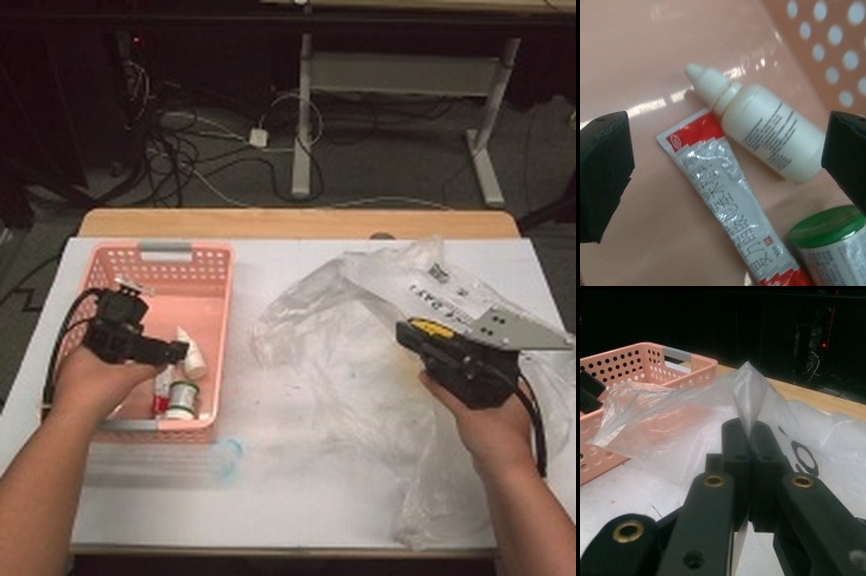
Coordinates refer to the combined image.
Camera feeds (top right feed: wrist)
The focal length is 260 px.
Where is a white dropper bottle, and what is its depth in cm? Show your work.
Pixel: (760, 126)
Opposite edges: (688, 67), (820, 167)
Size in the image = √((820 − 688)² + (167 − 67)²) = 166 px
True size ≈ 8.2 cm
Depth = focal length × true size / size in the image = 260 × 8.2 / 166 = 12.8 cm
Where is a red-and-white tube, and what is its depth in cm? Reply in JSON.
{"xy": [724, 192], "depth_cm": 12.7}
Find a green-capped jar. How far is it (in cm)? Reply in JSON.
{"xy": [833, 234], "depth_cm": 10.9}
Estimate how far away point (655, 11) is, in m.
0.16
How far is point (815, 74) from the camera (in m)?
0.15
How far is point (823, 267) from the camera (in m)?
0.11
